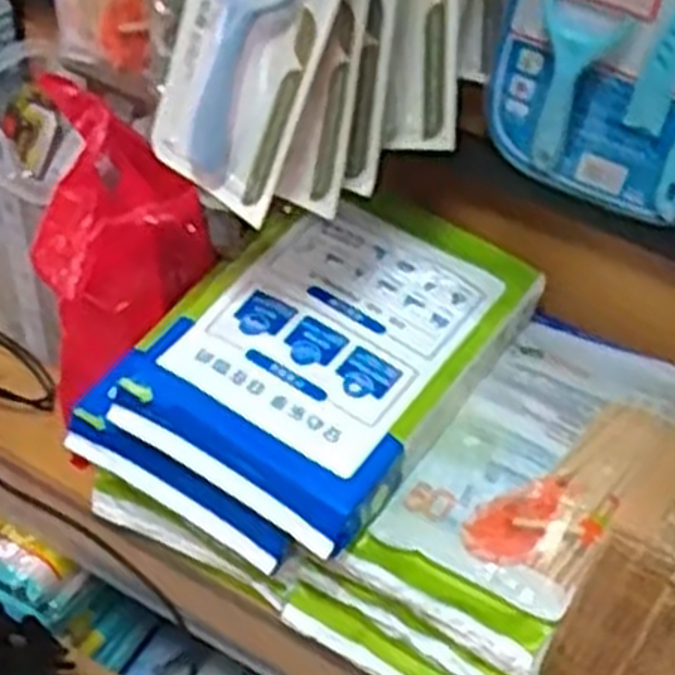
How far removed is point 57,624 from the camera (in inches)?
43.14

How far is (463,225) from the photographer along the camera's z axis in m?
0.94

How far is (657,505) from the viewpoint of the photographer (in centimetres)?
66.9

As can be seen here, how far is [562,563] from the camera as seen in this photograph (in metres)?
0.78

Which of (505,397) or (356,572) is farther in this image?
(505,397)

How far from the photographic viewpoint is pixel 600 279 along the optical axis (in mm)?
941

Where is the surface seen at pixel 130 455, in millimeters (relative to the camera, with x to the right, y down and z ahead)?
(-164, 94, 867)

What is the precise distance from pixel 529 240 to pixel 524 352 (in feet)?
0.30

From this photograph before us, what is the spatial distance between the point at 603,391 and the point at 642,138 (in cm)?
21.2

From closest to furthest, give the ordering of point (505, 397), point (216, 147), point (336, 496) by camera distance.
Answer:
point (216, 147), point (336, 496), point (505, 397)

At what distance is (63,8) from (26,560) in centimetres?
50.7

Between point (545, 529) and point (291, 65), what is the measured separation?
37.0cm

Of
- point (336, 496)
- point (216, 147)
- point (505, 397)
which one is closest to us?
point (216, 147)

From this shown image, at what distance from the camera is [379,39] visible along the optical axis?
0.68m

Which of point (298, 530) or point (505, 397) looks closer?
point (298, 530)

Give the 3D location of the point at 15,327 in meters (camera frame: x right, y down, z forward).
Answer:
(-0.327, -0.010, 1.117)

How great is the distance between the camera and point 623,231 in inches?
36.03

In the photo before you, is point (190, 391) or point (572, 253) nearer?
point (190, 391)

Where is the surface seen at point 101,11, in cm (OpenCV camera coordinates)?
(-20.4, -27.5, 98.7)

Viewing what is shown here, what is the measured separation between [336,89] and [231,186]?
85 millimetres

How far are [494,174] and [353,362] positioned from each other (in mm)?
202

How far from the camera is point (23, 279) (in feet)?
3.51

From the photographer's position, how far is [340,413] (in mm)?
803
